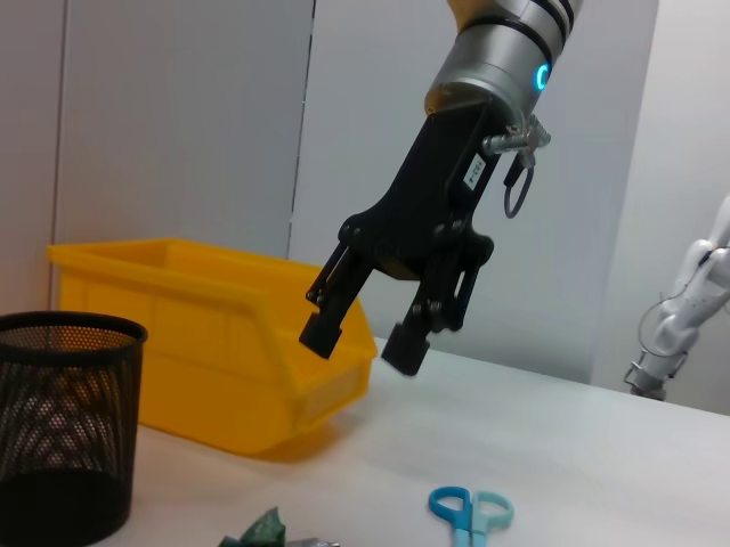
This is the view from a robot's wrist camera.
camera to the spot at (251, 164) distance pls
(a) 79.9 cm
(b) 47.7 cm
a
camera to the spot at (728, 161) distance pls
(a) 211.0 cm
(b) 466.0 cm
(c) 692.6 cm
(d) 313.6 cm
a
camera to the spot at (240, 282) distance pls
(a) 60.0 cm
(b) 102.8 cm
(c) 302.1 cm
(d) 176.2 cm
a
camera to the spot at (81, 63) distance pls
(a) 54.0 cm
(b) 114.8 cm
a
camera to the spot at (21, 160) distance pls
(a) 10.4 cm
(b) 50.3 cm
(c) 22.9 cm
b
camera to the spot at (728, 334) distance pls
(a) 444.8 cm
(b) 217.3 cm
b
